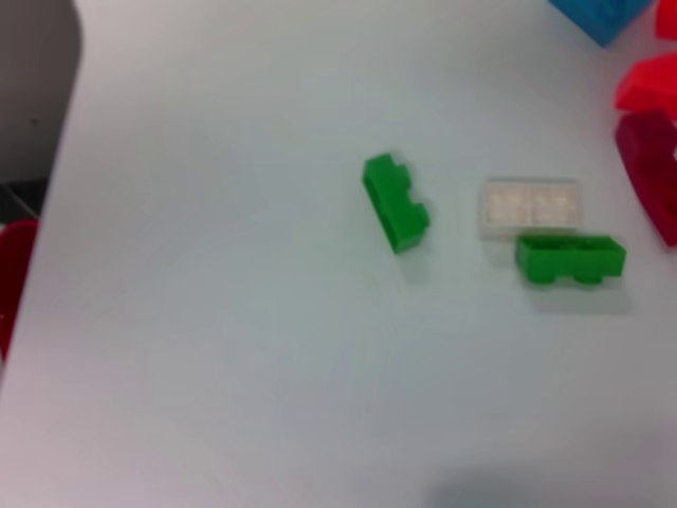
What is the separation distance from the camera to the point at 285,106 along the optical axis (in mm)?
242

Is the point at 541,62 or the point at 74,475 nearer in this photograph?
the point at 74,475

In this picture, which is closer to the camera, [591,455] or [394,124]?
[591,455]

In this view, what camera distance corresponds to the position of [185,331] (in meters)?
0.219

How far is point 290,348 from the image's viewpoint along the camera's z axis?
8.55 inches

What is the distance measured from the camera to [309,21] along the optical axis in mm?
251

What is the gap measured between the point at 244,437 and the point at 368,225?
0.274 ft

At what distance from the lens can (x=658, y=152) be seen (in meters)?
0.227

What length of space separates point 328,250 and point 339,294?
17 millimetres

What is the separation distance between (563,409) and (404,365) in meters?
0.053

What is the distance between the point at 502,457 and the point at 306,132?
13.3cm

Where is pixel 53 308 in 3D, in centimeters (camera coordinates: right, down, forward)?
(-10.0, 1.8, 22.1)

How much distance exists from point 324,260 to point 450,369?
0.187 feet

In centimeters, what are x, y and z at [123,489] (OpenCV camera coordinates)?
(-7.0, 7.4, 20.5)

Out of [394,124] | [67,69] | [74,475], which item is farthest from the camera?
[67,69]

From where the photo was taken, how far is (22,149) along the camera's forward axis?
90.9 centimetres

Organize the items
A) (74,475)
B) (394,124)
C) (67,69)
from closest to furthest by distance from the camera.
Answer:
(74,475)
(394,124)
(67,69)

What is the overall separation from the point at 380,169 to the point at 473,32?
0.245 feet

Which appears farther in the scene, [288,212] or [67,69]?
[67,69]

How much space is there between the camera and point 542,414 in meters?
0.212

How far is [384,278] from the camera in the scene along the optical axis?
22.4cm

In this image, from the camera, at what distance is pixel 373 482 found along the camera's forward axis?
0.675 feet

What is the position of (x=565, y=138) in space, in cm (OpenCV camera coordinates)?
(8.1, -4.4, 23.8)
